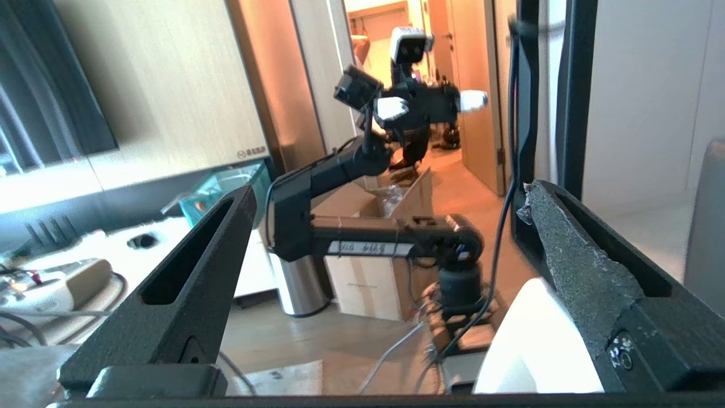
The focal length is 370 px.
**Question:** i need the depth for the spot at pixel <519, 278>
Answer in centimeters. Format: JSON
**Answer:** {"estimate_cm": 153}

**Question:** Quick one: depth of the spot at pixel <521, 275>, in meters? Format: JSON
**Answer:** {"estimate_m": 1.55}

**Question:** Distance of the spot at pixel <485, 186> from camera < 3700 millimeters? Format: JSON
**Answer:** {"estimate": true}

